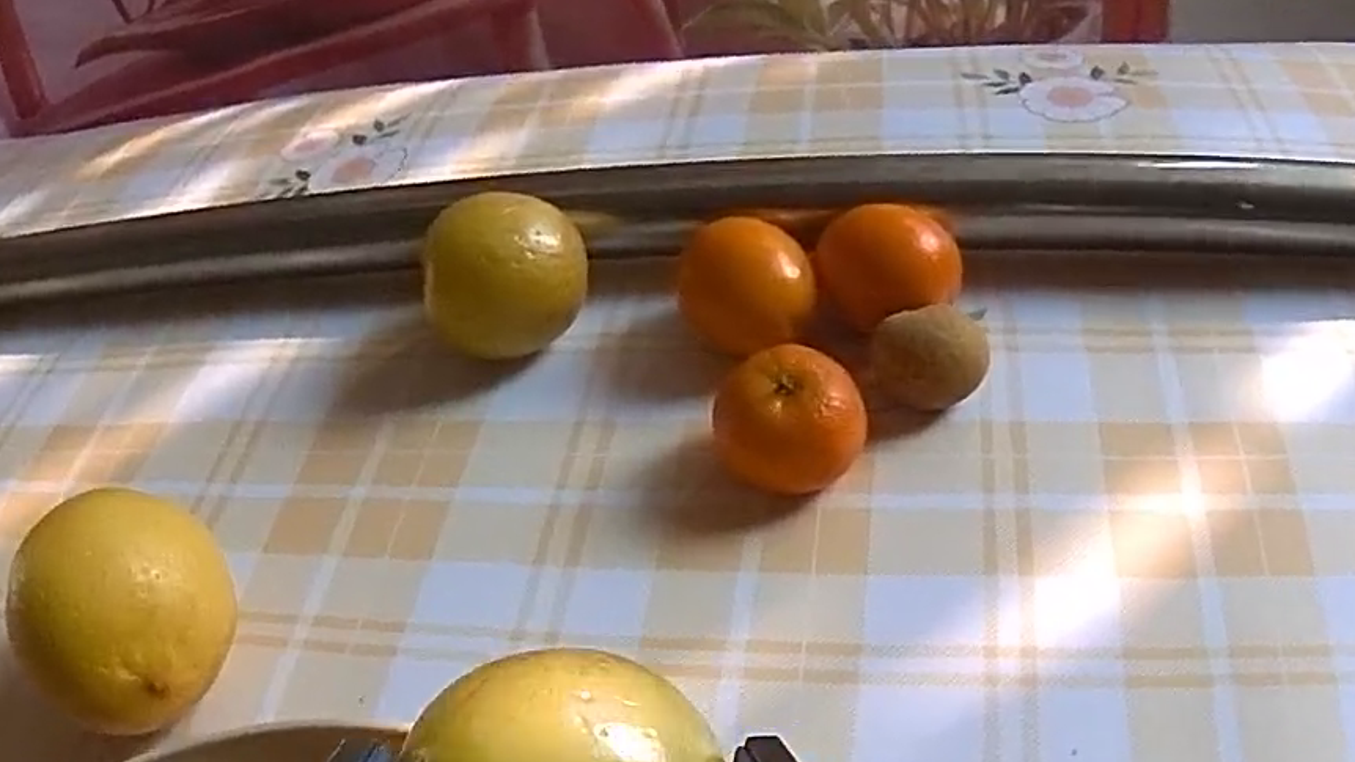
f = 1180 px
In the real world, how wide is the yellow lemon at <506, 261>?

4.4 cm or so.

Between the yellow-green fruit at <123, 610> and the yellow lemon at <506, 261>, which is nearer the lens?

I'd say the yellow-green fruit.

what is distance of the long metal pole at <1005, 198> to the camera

Looks like 30.5 cm.

